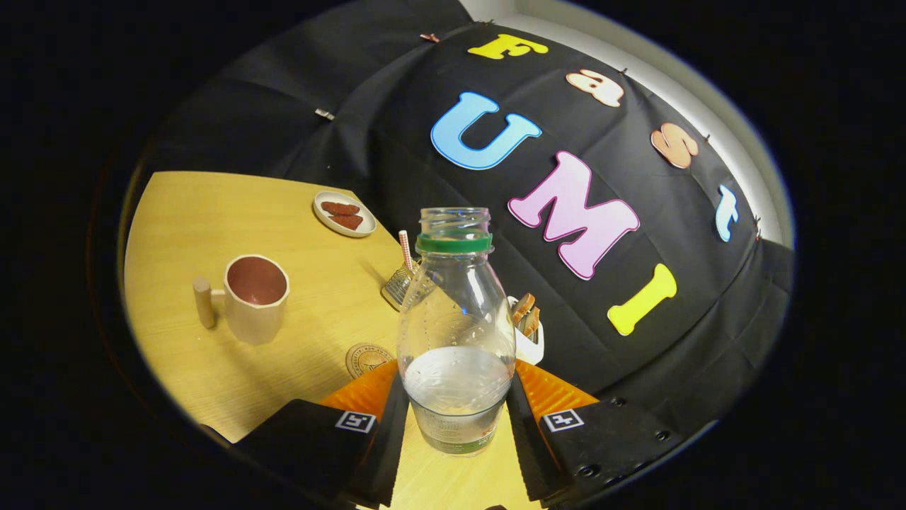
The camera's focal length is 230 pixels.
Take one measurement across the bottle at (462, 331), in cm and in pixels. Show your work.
Physical span ~ 5.3 cm
Edge pixels: (398, 331), (514, 331)
Span in pixels = 514 - 398 = 116 px
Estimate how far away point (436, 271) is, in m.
0.093
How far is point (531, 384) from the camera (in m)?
0.100
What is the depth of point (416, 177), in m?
0.726
